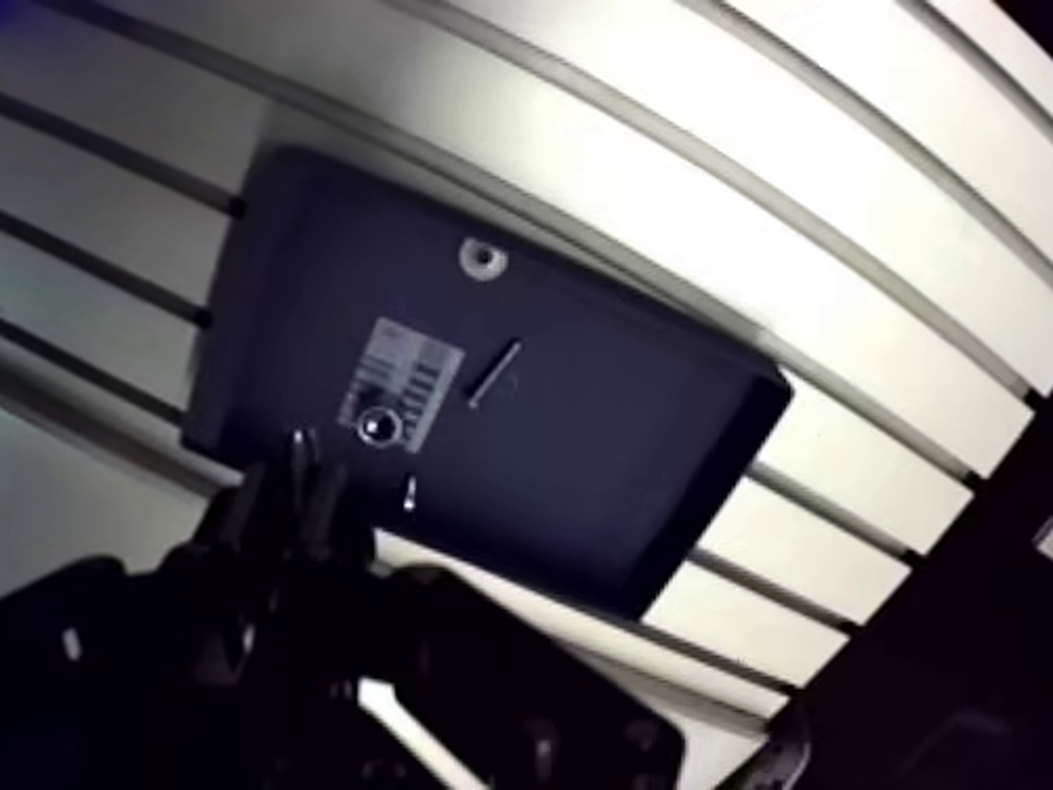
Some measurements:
> I'm curious how long the black tray is. Measure in metres.
0.214 m.
> what is distance of the black tray to the camera
Measure in metres.
0.332 m.
